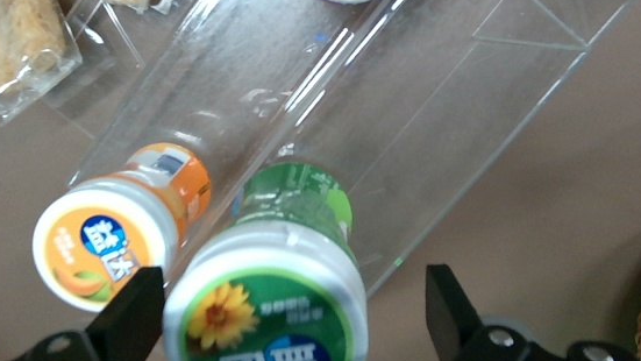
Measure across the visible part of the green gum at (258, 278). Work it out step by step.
Actual size ≈ 4.9 cm
Edges: (180, 278), (361, 278)
Size in the image = 361 - 180 = 181 px
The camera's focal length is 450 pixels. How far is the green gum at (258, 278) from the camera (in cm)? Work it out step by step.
Depth = focal length × actual size / size in the image = 450 × 4.9 / 181 = 12.2 cm
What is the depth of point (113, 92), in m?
0.34
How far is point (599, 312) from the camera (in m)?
0.37
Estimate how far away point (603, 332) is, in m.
0.37
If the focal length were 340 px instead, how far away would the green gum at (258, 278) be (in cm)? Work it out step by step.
Depth = focal length × actual size / size in the image = 340 × 4.9 / 181 = 9.2 cm
